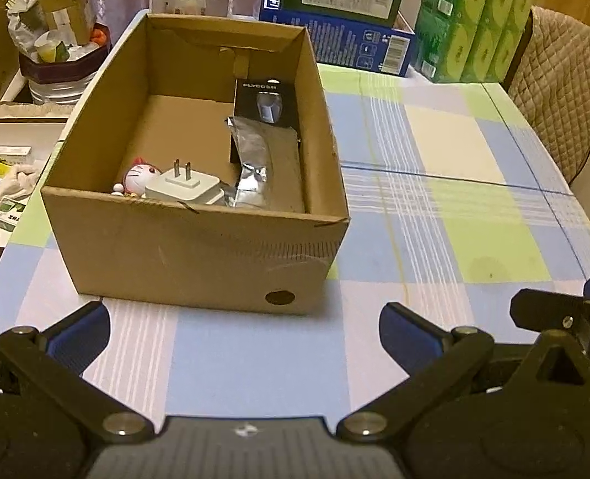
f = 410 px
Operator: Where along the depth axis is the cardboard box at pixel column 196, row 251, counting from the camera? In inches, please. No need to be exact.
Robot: 11
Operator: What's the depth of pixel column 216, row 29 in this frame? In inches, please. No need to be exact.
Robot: 18
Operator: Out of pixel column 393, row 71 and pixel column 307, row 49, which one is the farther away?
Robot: pixel column 393, row 71
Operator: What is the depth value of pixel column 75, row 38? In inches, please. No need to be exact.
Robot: 37
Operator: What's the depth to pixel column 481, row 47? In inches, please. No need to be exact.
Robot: 27
